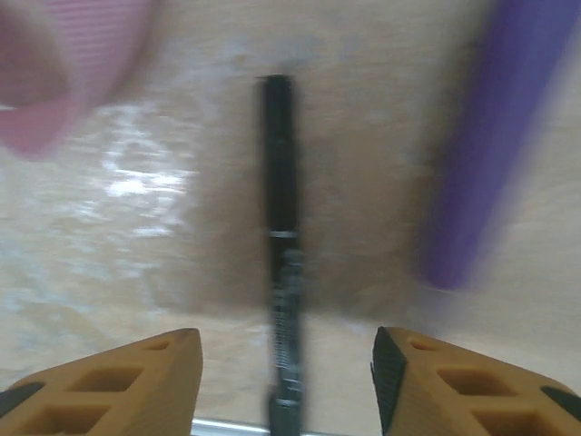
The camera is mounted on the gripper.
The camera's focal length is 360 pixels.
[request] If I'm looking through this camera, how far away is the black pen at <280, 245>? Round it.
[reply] 4 inches.
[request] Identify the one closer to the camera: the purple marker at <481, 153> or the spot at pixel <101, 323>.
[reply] The purple marker at <481, 153>.
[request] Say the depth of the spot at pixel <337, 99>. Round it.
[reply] Estimated at 3 inches.
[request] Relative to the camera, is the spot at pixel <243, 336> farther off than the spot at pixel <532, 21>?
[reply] yes
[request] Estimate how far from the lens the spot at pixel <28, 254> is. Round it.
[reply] That's 4 inches.
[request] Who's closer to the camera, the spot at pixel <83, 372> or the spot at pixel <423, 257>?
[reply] The spot at pixel <83, 372> is closer.
